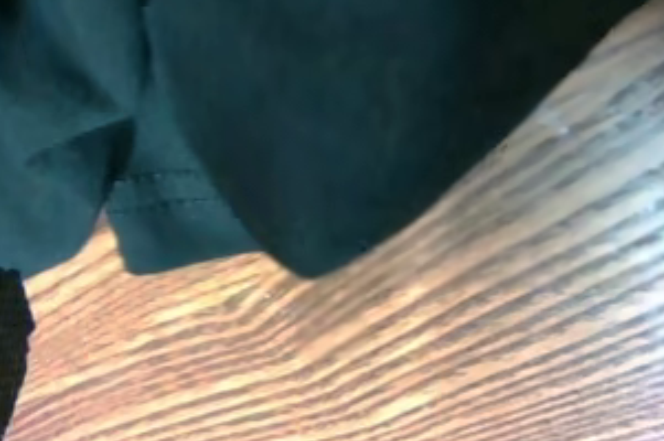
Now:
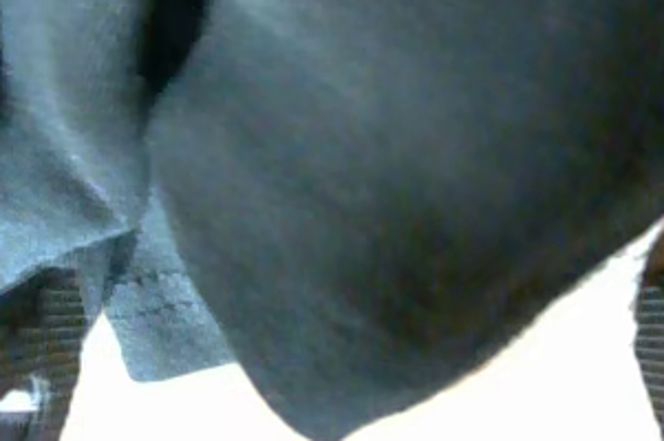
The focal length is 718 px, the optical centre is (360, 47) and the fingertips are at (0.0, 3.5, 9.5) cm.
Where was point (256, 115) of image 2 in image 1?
out of view
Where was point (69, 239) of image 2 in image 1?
[74, 124]
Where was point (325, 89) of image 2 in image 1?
out of view
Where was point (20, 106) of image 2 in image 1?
[31, 1]
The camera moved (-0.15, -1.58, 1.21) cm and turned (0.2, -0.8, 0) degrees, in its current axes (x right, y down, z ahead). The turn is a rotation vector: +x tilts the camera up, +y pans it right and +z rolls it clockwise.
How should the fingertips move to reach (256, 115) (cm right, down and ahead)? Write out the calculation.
In image 1: out of view, so can't triangulate
Depth by eye ≈ 8.6 cm
Right of the camera = (x - centre x) * depth / focal length = (256 - 360) * 8.6 / 718 = -1.2 cm
Down from the camera = (y - centre y) * depth / focal length = (115 - 47) * 8.6 / 718 = 0.8 cm
From the fingertips = (right, down, depth) - fingertips = (-1.2, 0.8, 8.6) - (0.0, 3.5, 9.5) = (-1.2, -2.7, -0.9) cm
Between the fingers? no
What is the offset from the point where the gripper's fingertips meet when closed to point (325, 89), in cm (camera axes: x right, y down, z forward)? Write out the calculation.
In image 1: out of view, so can't triangulate
Depth by eye ≈ 8.1 cm
Right of the camera = (x - centre x) * depth / focal length = (325 - 360) * 8.1 / 718 = -0.4 cm
Down from the camera = (y - centre y) * depth / focal length = (89 - 47) * 8.1 / 718 = 0.5 cm
From the fingertips = (right, down, depth) - fingertips = (-0.4, 0.5, 8.1) - (0.0, 3.5, 9.5) = (-0.4, -3.0, -1.4) cm
Between the fingers? no
